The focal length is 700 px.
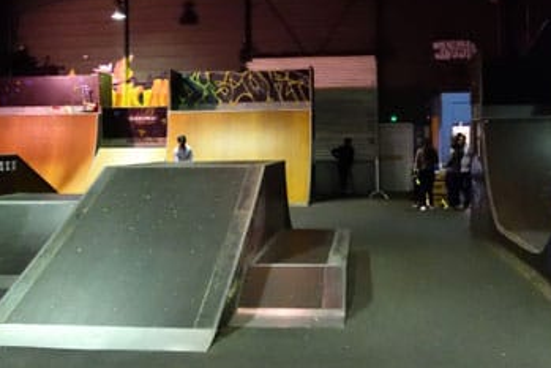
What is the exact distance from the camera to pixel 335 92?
1913cm

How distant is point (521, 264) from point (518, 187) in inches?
90.9

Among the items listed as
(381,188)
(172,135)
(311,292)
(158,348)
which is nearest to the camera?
(158,348)

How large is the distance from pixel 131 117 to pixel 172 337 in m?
12.6

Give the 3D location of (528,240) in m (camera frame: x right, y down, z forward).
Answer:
(2.85, 0.63, 8.35)

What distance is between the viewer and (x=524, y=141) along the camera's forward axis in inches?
399

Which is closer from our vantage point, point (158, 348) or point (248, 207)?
point (158, 348)

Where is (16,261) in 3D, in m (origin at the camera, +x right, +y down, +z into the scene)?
(-2.70, 0.81, 7.10)

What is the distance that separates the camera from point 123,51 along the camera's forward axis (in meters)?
20.4

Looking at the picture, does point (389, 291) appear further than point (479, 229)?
No

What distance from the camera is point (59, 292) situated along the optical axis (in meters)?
5.25

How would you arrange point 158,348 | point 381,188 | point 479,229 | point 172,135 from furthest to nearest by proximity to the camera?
point 381,188
point 172,135
point 479,229
point 158,348

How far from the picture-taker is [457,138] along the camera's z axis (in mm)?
14745

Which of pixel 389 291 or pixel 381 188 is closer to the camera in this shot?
pixel 389 291

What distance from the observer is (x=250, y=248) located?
6.12 metres

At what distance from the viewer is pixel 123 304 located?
5.11 meters

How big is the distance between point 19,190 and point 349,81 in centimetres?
1193

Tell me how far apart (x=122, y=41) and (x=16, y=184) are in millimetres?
12056

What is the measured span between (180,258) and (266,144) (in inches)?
390

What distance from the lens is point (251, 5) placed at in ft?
65.5

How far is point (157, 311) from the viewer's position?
5035 millimetres

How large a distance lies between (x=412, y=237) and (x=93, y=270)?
18.7 feet

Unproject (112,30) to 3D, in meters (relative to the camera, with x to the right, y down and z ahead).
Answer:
(-4.90, -4.60, 20.46)
